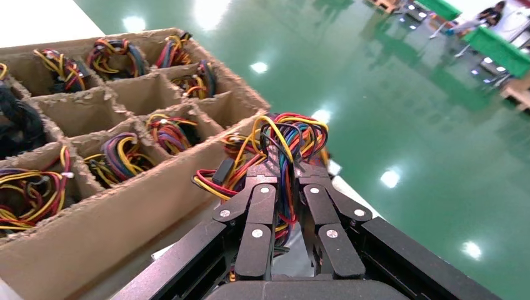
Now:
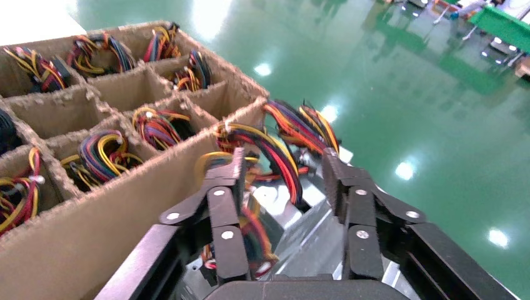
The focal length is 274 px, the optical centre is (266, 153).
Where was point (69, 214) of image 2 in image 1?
[94, 207]
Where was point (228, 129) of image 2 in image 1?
[236, 138]
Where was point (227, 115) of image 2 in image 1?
[232, 124]
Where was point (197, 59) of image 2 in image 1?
[206, 68]
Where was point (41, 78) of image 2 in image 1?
[65, 79]
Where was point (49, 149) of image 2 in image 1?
[73, 146]
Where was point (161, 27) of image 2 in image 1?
[175, 35]
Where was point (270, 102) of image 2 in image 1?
[271, 114]
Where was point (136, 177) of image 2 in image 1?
[151, 177]
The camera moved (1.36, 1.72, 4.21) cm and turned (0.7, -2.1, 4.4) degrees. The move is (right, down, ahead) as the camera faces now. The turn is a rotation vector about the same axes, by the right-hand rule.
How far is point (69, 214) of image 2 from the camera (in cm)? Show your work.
In image 1: (94, 207)
Lens distortion: small
With the camera's turn undone = (94, 207) rotated by (-0.7, 2.1, -4.4) degrees = (112, 222)
Disparity in x = 112 − 69 = 43 px
Pixels from centre = 112 − 266 = -154 px
Depth = (focal length × move right − pixels from centre × move ahead) / disparity = (274 × 1.36 − (-154) × 4.21) / 43 = (372.64 − (-648.34)) / 43 = 1020.98 / 43 = 23.7 cm
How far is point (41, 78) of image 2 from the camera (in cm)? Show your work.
In image 1: (65, 79)
Lens distortion: small
With the camera's turn undone = (65, 79) rotated by (-0.7, 2.1, -4.4) degrees = (76, 99)
Disparity in x = 76 − 41 = 35 px
Pixels from centre = 76 − 266 = -190 px
Depth = (focal length × move right − pixels from centre × move ahead) / disparity = (274 × 1.36 − (-190) × 4.21) / 35 = (372.64 − (-799.9)) / 35 = 1172.54 / 35 = 33.5 cm
